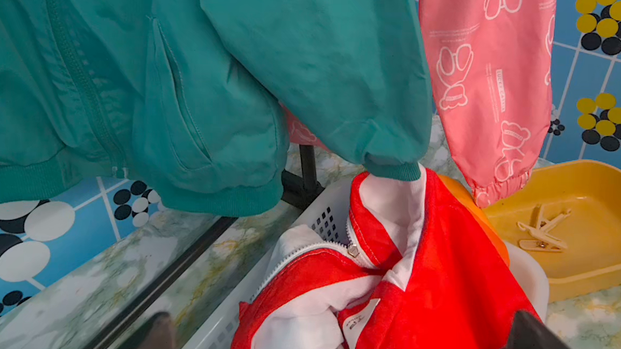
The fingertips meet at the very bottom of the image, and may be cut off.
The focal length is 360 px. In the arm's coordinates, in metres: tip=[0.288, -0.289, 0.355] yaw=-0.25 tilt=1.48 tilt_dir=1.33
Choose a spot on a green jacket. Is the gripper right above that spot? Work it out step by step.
Green jacket: at (113, 45)
Going straight down, the gripper lands: below the picture
Error right in the picture ≈ -0.160 m
Error up in the picture ≈ 0.198 m
Picture right, in the arm's axes = (cos(yaw), sin(yaw)) = (cos(-0.25), sin(-0.25)) = (0.969, -0.247)
Picture up, in the arm's axes = (-sin(yaw), cos(yaw)) = (0.247, 0.969)
Move = error right × picture right + error up × picture up = -0.160 × (0.969, -0.247) + 0.198 × (0.247, 0.969) = (-0.106, 0.231) m
New position = tip + move = (0.288, -0.289) + (-0.106, 0.231) = (0.182, -0.058) m
Length of the move = √((-0.106)² + 0.231²) = 0.254 m
Lined up (within 0.02 m)? 0.254 ≥ 0.02, so no
